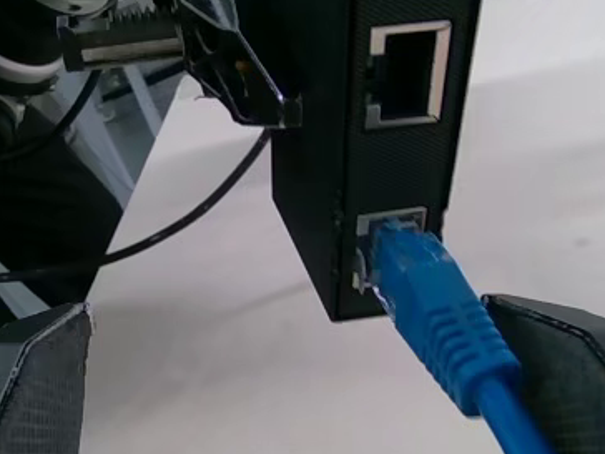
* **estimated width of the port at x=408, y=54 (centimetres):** 1.3
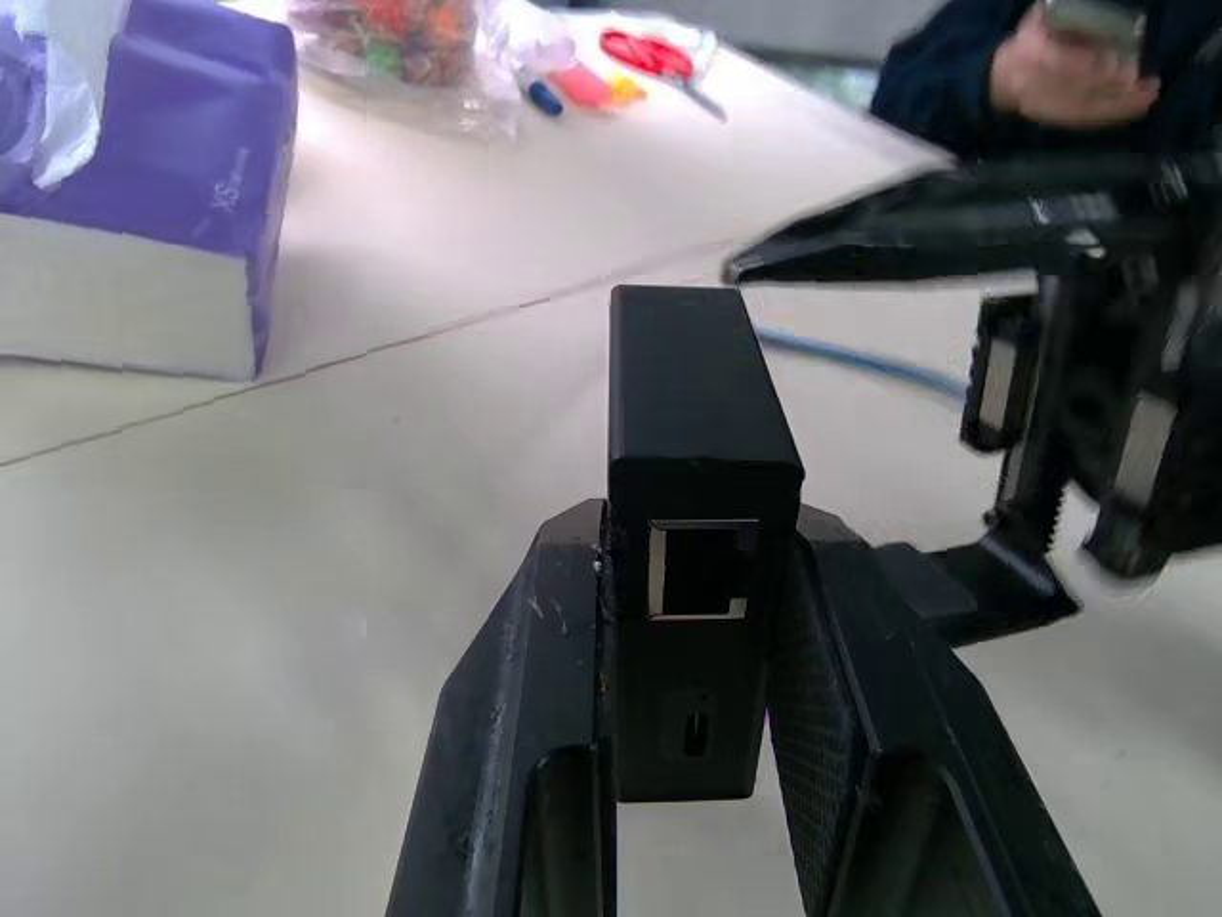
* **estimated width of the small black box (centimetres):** 1.9
